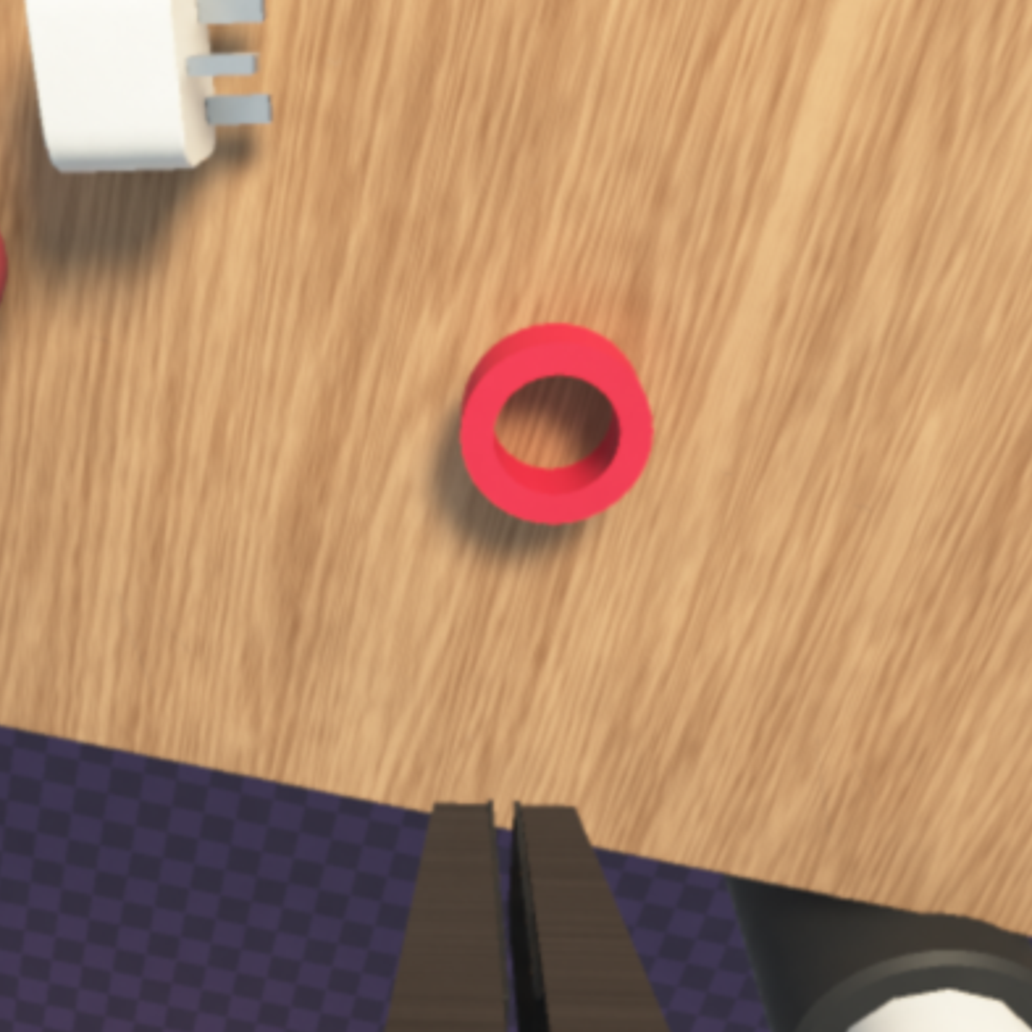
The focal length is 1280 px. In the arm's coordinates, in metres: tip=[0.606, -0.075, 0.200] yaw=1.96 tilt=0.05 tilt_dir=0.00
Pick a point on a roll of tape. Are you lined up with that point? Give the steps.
Roll of tape: pixel (571, 481)
Where the gripper would land: (471, 291)
Gap right in the picture ≈ 0.027 m
Gap up in the picture ≈ -0.047 m
Picture right, in the arm's axes = (cos(yaw), sin(yaw)) = (cos(1.96), sin(1.96)) = (-0.379, 0.925)
Picture up, in the arm's axes = (-sin(yaw), cos(yaw)) = (-0.925, -0.379)
Move = gap right × picture right + gap up × picture up = 0.027 × (-0.379, 0.925) + (-0.047) × (-0.925, -0.379) = (0.033, 0.043) m
New position = tip + move = (0.606, -0.075) + (0.033, 0.043) = (0.639, -0.032) m
Distance to move = √(0.033² + 0.043²) = 0.054 m
Lined up (within 0.02 m)? 0.054 ≥ 0.02, so no
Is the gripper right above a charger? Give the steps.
Charger: pixel (135, 64)
Where the gripper would land: (471, 291)
Gap right in the picture ≈ -0.073 m
Gap up in the picture ≈ 0.057 m
Picture right, in the arm's axes = (cos(yaw), sin(yaw)) = (cos(1.96), sin(1.96)) = (-0.379, 0.925)
Picture up, in the arm's axes = (-sin(yaw), cos(yaw)) = (-0.925, -0.379)
Move = gap right × picture right + gap up × picture up = -0.073 × (-0.379, 0.925) + 0.057 × (-0.925, -0.379) = (-0.025, -0.089) m
New position = tip + move = (0.606, -0.075) + (-0.025, -0.089) = (0.581, -0.164) m
Distance to move = √((-0.025)² + (-0.089)²) = 0.092 m
Lined up (within 0.02 m)? 0.092 ≥ 0.02, so no
